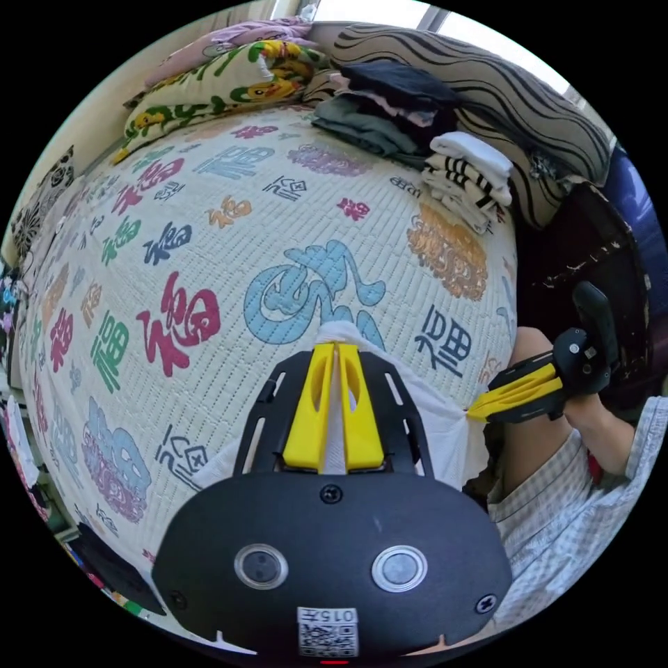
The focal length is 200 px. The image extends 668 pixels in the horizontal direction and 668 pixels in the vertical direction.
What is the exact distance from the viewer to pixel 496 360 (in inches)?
10.54

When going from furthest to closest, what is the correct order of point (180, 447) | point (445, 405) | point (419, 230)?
point (419, 230) > point (445, 405) > point (180, 447)

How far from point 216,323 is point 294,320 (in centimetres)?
9.7

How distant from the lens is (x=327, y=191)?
0.287 metres

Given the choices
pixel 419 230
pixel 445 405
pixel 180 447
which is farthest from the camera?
pixel 419 230

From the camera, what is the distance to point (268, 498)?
43 mm

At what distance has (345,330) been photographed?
0.749 feet

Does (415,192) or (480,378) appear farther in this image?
(415,192)

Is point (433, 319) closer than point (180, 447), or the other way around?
point (180, 447)

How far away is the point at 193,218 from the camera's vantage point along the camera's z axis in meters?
0.234

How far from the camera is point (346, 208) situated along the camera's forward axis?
28.2 cm

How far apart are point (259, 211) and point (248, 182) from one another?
0.101 m

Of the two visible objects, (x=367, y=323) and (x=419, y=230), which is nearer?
(x=367, y=323)

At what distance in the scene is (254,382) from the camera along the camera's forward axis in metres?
0.202

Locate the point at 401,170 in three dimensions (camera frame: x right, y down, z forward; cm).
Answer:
(16.3, -42.2, 35.6)

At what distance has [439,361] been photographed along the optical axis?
0.246 metres

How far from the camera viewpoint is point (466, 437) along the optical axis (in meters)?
0.225

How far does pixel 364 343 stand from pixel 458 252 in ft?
0.897

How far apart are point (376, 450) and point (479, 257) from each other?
43.5 centimetres

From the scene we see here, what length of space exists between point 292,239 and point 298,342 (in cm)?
14.8

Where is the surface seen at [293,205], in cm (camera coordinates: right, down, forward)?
(-6.8, -21.8, 26.7)

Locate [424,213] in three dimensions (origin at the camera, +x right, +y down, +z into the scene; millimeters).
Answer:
(178, -255, 318)

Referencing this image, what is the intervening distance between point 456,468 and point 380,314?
0.248m
